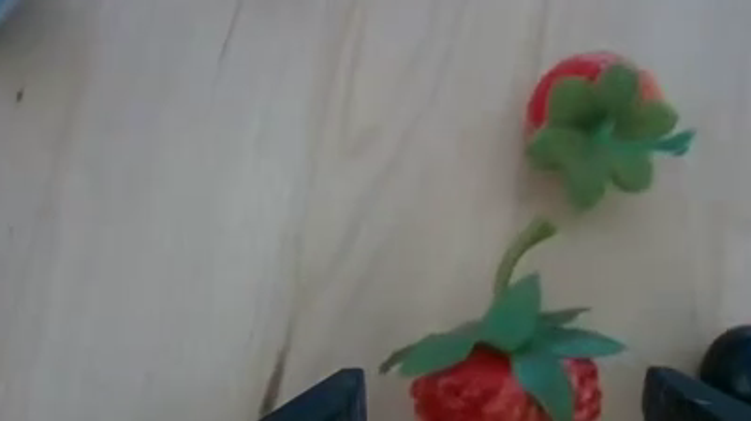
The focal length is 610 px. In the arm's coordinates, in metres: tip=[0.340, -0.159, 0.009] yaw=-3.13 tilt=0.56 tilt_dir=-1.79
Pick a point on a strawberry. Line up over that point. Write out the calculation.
Strawberry: at (504, 405)
Where the gripper would land: (490, 397)
Error right in the picture ≈ 0.000 m
Error up in the picture ≈ -0.002 m
Picture right, in the arm's axes = (cos(yaw), sin(yaw)) = (cos(-3.13), sin(-3.13)) = (-1.000, -0.012)
Picture up, in the arm's axes = (-sin(yaw), cos(yaw)) = (0.012, -1.000)
Move = error right × picture right + error up × picture up = 0.000 × (-1.000, -0.012) + (-0.002) × (0.012, -1.000) = (0.000, 0.002) m
Goal = tip + move = (0.340, -0.159) + (0.000, 0.002) = (0.340, -0.157) m
Distance to move = √(0.000² + 0.002²) = 0.002 m
Already lined up (within 0.02 m)? 0.002 < 0.02, so yes
